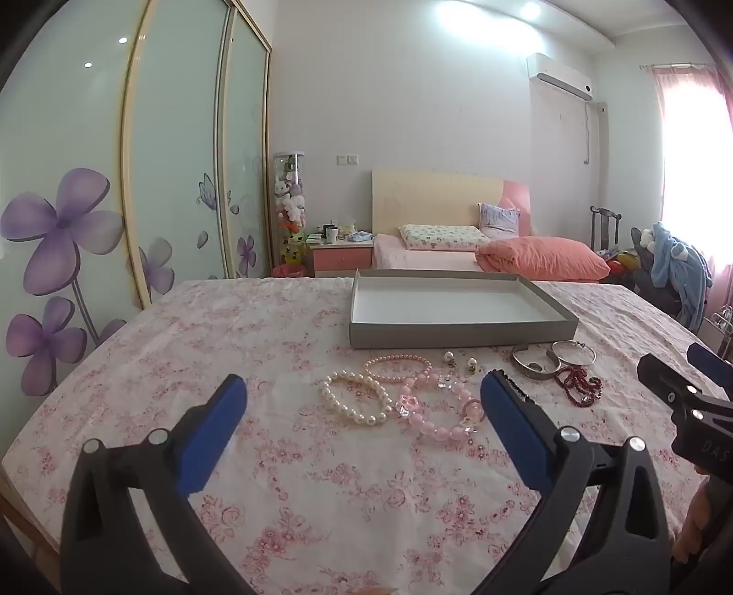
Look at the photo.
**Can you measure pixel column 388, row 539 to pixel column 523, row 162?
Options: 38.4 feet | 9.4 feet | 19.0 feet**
9.4 feet

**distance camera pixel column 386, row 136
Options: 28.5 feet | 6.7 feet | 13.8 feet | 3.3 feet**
6.7 feet

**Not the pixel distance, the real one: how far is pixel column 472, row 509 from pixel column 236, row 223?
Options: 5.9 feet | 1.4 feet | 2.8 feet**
5.9 feet

